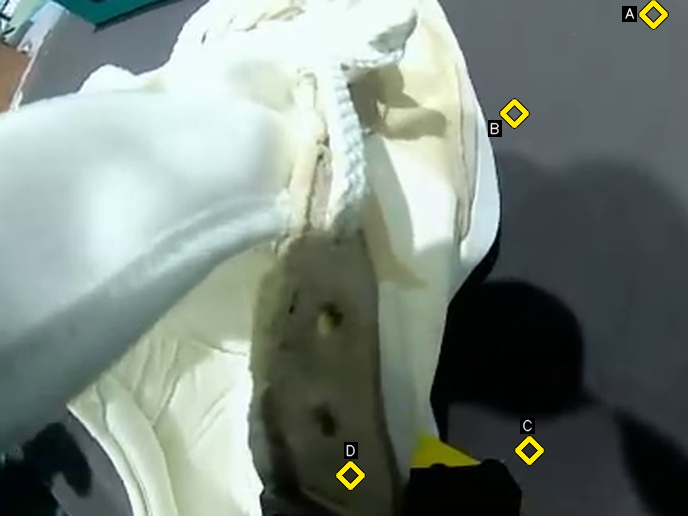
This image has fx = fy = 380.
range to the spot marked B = 17 cm.
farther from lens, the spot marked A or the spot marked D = The spot marked A.
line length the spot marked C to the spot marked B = 17 cm.
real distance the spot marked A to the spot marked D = 29 cm.
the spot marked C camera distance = 15 cm.
